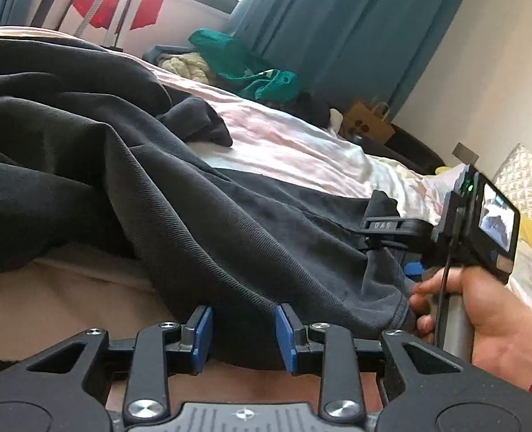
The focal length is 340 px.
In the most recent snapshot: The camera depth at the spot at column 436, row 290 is 1 ft.
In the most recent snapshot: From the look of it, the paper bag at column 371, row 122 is 6 ft from the camera.
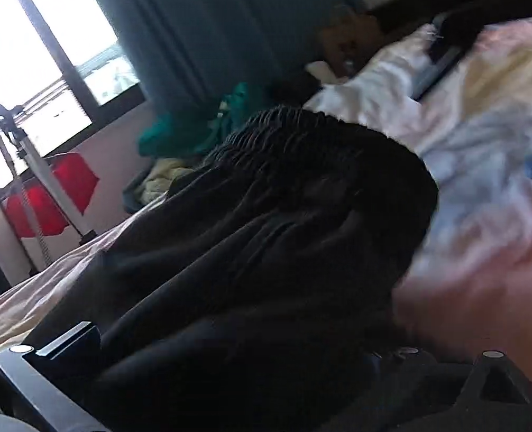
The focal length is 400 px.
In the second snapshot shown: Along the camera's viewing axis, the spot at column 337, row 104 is 2 ft out.
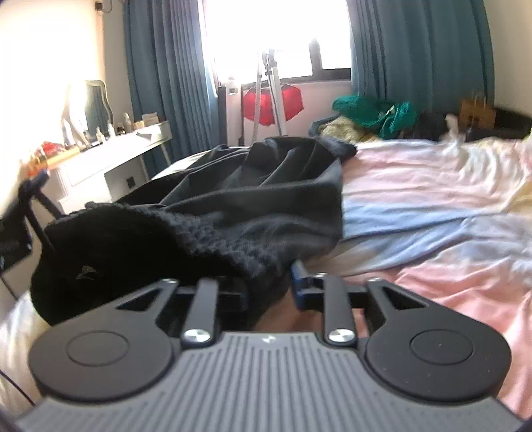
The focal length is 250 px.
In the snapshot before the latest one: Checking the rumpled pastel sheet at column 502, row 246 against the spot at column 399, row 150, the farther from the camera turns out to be the rumpled pastel sheet at column 502, row 246.
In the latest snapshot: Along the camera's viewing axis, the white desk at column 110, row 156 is 4 ft out.
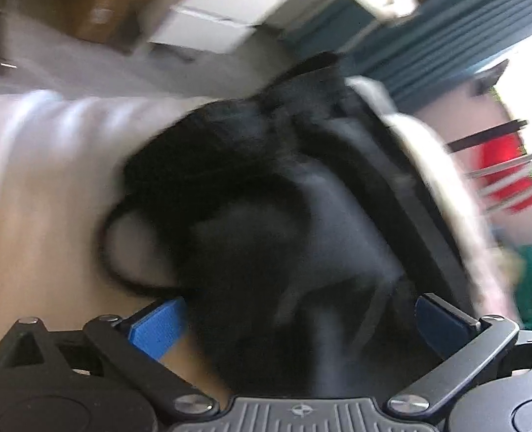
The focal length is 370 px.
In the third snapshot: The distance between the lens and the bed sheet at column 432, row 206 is 1 ft.
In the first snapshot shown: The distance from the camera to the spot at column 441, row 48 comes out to 6 ft.
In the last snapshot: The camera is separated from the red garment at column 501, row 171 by 4 ft.
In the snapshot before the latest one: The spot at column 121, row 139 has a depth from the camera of 5 ft.
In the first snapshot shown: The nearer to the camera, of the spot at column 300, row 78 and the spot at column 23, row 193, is the spot at column 23, row 193.
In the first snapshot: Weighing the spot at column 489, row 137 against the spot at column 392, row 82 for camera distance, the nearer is the spot at column 489, row 137.
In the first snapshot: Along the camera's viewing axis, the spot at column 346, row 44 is 6 ft out.
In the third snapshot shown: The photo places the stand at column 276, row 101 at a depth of 4 ft.
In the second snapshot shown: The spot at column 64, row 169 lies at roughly 5 ft from the camera.
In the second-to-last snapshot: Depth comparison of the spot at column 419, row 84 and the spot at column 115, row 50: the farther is the spot at column 115, row 50.
